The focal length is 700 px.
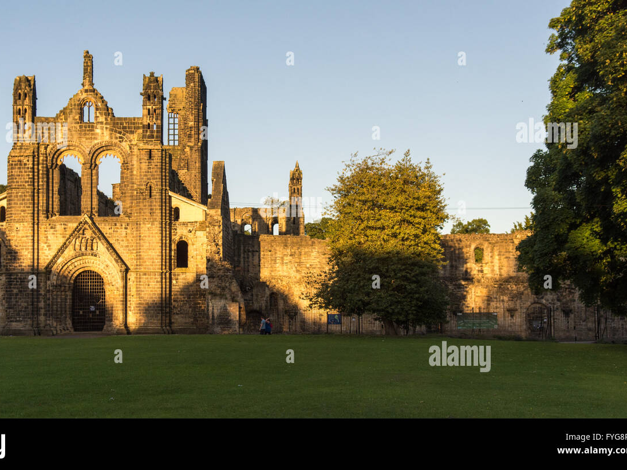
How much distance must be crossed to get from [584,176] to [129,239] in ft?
84.1

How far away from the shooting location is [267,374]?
15.4 metres

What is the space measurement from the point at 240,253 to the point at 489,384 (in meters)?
32.9

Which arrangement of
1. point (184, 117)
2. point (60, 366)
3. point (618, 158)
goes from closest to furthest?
1. point (60, 366)
2. point (618, 158)
3. point (184, 117)

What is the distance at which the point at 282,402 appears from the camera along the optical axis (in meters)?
11.0

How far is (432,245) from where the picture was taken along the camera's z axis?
3508 centimetres

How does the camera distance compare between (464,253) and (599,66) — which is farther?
(464,253)

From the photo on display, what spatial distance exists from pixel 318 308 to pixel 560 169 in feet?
66.2

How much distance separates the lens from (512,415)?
10009 millimetres

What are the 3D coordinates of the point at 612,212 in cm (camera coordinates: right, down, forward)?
(898, -69, 2143)

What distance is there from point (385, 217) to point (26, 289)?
66.5 ft

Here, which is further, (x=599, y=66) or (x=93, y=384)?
(x=599, y=66)

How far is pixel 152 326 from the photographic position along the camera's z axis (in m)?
38.5

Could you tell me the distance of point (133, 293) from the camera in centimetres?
3879

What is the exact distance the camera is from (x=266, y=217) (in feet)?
226

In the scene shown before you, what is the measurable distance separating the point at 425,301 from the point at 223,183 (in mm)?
15411

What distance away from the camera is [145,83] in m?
40.1

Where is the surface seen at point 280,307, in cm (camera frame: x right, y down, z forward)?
(-215, 471, 4555)

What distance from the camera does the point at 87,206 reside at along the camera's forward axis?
131 ft

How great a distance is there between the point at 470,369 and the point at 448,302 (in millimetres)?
17530

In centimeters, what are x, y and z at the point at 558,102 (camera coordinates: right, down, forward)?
(859, -464, 2499)

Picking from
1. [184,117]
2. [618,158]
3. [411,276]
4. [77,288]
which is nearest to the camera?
[618,158]

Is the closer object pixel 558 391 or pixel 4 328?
pixel 558 391
